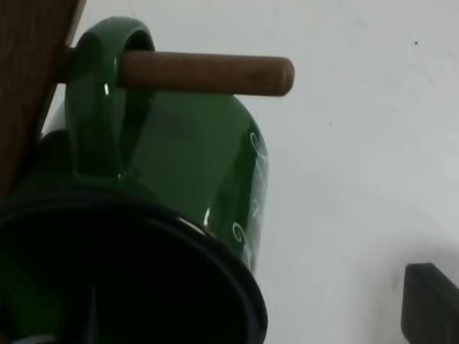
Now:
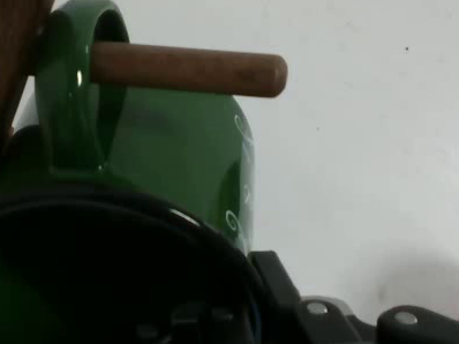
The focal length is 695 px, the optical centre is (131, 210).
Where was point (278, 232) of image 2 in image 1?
[293, 225]
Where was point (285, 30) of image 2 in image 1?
[295, 31]
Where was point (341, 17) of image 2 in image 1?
[350, 17]
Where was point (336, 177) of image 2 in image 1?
[347, 171]
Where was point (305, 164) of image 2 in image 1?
[317, 160]
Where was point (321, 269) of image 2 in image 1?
[335, 260]
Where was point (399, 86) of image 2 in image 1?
[408, 81]
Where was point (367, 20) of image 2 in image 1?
[375, 18]
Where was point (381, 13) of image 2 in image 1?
[388, 11]
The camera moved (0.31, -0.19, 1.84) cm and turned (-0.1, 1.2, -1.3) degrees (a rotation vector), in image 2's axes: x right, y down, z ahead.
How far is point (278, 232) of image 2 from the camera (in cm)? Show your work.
In image 1: (293, 225)
Lens distortion: small
With the camera's turn undone = (293, 225) rotated by (0.1, -1.2, 1.3) degrees = (277, 227)
Shift in y = 227 - 232 = -5 px, too small to triangulate
Depth ~ 36.8 cm
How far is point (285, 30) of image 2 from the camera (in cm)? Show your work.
In image 1: (295, 31)
Lens distortion: small
With the camera's turn undone = (295, 31) rotated by (0.1, -1.2, 1.3) degrees = (284, 34)
Shift in y = 34 - 30 = 4 px, too small to triangulate
Depth ~ 45.6 cm
